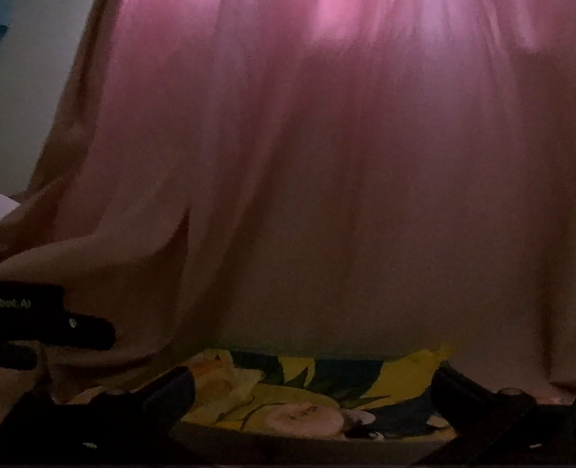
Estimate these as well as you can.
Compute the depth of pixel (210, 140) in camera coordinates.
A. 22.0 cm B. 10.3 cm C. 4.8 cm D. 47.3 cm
D.
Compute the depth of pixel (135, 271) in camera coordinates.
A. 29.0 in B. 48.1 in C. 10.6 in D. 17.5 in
D.
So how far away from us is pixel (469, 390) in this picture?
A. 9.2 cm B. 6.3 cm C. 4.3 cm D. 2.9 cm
A.
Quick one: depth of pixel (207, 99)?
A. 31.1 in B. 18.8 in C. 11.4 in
B.
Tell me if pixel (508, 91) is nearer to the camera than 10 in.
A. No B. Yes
A.
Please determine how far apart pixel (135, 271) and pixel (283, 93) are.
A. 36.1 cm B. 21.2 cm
A.
